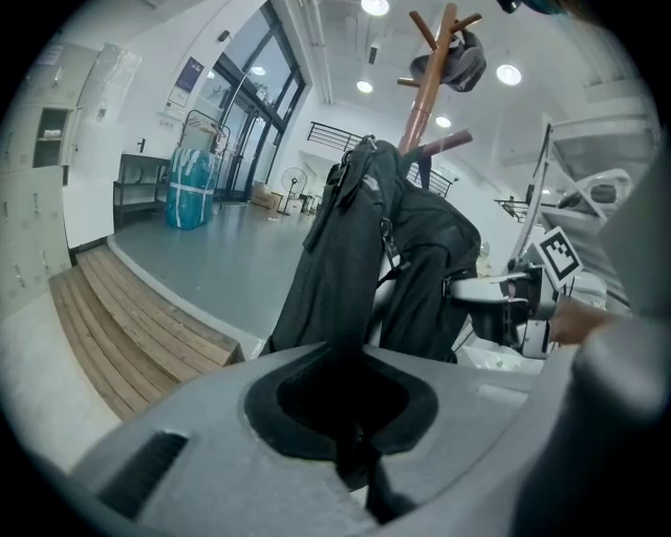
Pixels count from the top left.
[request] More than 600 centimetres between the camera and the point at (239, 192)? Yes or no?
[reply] No.
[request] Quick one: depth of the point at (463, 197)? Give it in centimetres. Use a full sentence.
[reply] The distance between the lens and the point at (463, 197) is 432.0 centimetres.
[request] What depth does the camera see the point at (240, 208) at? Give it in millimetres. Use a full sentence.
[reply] Relative to the camera, the point at (240, 208) sits at a depth of 3250 millimetres.
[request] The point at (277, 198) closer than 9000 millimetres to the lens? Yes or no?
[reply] Yes.
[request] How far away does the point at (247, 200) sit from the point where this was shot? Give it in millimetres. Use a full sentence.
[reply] The depth of the point at (247, 200) is 4061 millimetres.
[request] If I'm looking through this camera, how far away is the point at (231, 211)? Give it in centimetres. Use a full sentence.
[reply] The range from the camera to the point at (231, 211) is 273.2 centimetres.
